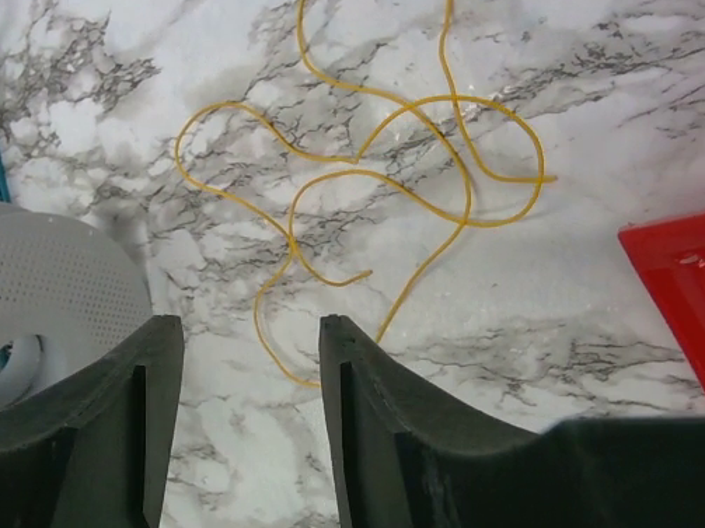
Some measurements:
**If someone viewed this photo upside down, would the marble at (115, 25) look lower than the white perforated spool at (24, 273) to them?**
yes

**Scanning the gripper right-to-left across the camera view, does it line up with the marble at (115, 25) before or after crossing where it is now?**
after

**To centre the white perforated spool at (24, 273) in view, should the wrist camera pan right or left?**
left

